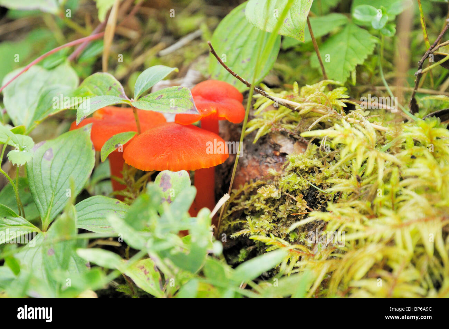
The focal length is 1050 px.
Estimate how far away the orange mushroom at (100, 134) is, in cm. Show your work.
Edges: (70, 130), (166, 120)
True span ≈ 3.2 cm
Span in the image = √((166 - 70)² + (130 - 120)²) = 97 px
Depth = focal length · true span / span in the image = 1050 · 3.2 / 97 = 34.6 cm
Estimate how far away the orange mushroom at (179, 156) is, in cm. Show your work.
Edges: (131, 140), (214, 207)
True span ≈ 3.3 cm
Span in the image = √((214 - 131)² + (207 - 140)²) = 107 px
Depth = focal length · true span / span in the image = 1050 · 3.3 / 107 = 32.4 cm
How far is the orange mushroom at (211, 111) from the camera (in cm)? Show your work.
Edges: (233, 86), (190, 213)
True span ≈ 4.4 cm
Span in the image = √((233 - 190)² + (213 - 86)²) = 134 px
Depth = focal length · true span / span in the image = 1050 · 4.4 / 134 = 34.5 cm
